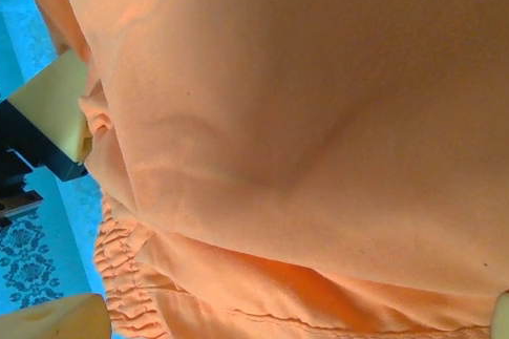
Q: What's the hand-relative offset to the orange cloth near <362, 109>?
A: 0.5 inches to the right, 1.5 inches up, 1.1 inches forward
